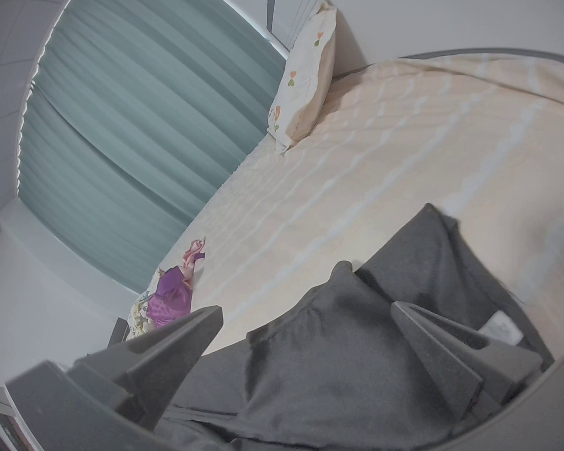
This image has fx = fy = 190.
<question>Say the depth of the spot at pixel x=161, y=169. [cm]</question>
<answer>Estimated at 141.6 centimeters.</answer>
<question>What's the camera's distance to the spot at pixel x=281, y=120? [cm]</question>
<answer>It's roughly 48.1 centimeters from the lens.</answer>
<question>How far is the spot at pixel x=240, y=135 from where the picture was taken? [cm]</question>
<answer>135.6 centimeters, roughly.</answer>
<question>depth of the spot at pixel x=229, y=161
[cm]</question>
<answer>I'd estimate 145.5 centimeters.</answer>
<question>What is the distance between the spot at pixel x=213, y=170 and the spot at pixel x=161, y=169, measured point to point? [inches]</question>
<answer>It comes to 18.4 inches.</answer>
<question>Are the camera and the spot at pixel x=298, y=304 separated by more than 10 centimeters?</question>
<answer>Yes</answer>
